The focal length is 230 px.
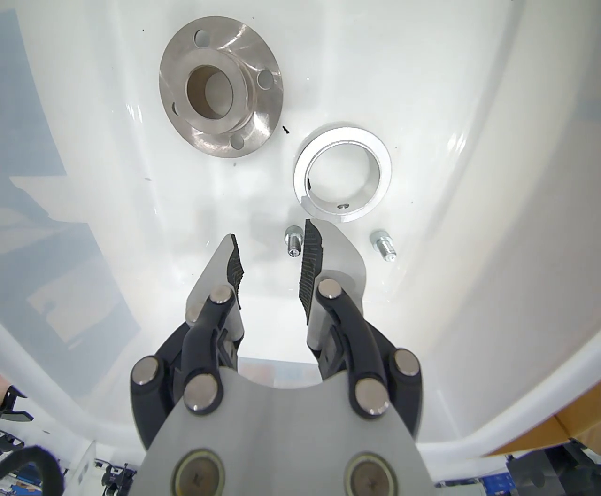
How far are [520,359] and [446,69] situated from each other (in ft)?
0.566

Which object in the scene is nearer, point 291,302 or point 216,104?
point 216,104

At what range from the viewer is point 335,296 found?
3.26 inches

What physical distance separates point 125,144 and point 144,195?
3.0cm

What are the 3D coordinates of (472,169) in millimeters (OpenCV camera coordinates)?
(103, -40, 118)

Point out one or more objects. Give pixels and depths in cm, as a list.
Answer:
- tray (116,234): 15.3 cm

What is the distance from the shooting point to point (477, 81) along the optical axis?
3.78 inches

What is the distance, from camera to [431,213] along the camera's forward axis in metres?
0.134

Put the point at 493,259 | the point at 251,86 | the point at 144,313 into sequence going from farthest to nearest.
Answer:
the point at 144,313
the point at 493,259
the point at 251,86

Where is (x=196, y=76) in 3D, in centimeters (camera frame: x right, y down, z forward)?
(-3.5, -6.3, 8.5)

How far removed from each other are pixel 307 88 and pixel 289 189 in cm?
5.1

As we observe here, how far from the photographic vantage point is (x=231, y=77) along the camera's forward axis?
0.268ft

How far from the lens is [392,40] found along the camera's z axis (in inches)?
3.57

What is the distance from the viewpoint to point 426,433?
10.8 centimetres

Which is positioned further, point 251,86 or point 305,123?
point 305,123

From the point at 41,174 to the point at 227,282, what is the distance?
14.4 centimetres

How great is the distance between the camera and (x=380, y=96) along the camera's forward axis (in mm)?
103

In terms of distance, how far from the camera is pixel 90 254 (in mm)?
164
